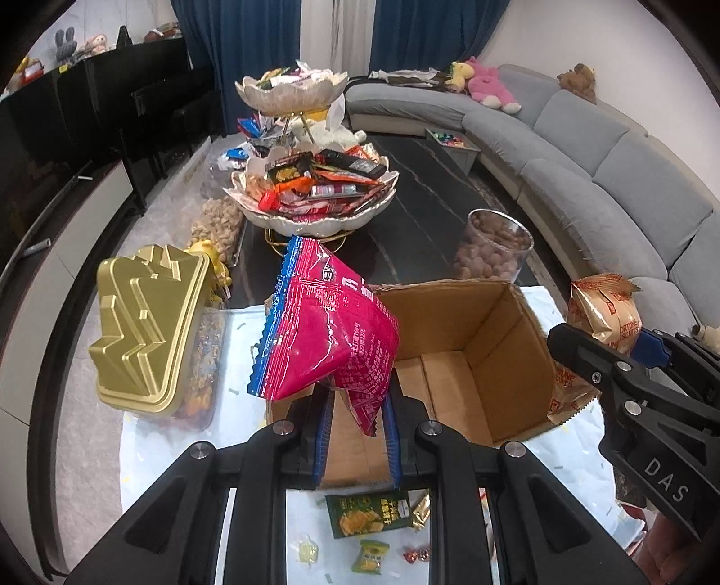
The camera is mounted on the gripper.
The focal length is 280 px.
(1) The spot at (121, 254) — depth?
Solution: around 1.022 m
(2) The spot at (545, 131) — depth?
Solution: around 1.264 m
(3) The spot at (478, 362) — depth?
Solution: around 0.321 m
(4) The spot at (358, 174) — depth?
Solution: around 0.418 m
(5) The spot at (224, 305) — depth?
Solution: around 0.367 m
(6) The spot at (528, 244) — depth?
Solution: around 0.311 m
